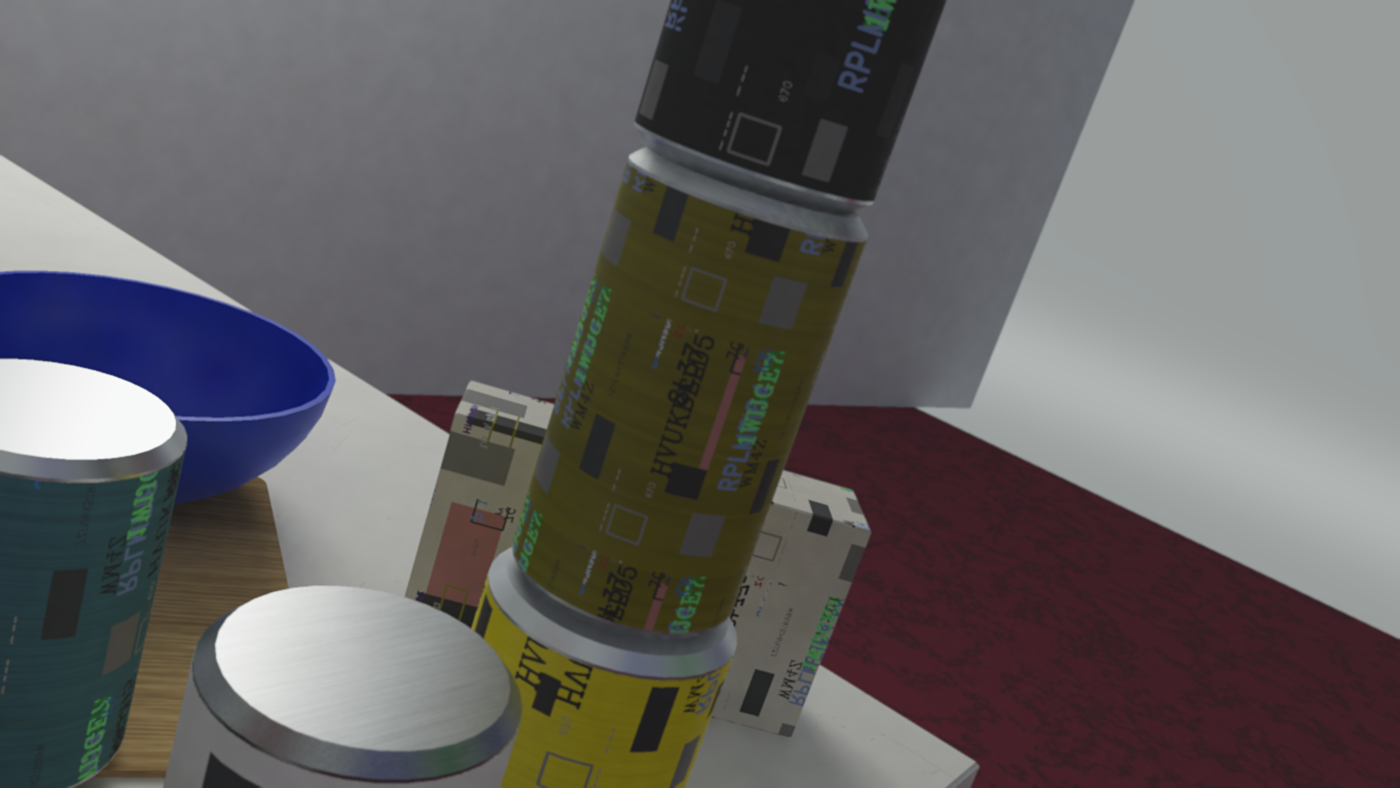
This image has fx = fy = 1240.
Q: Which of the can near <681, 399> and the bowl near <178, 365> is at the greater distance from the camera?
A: bowl
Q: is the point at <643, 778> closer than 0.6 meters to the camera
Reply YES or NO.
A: YES
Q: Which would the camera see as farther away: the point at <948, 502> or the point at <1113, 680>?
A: point at <948, 502>
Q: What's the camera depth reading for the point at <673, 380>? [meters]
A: 0.308
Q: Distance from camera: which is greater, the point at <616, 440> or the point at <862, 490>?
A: point at <862, 490>
